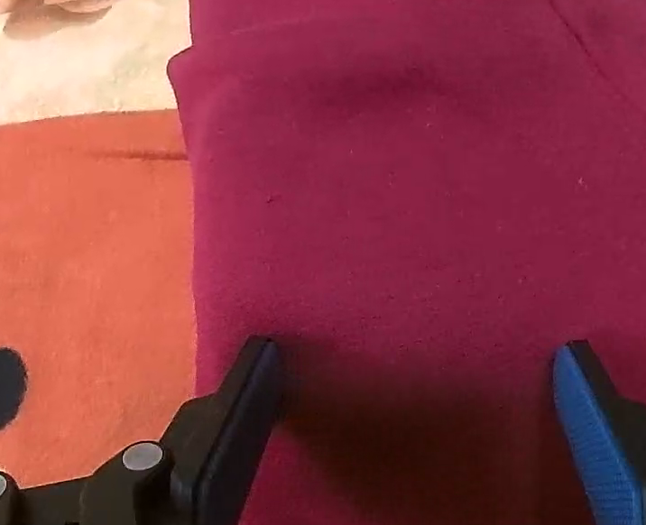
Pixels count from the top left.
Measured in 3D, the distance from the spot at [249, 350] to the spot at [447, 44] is 10 cm.
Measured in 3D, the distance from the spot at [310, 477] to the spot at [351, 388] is 2 cm.
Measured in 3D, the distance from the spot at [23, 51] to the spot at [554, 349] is 25 cm.
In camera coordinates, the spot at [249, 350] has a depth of 11 cm.
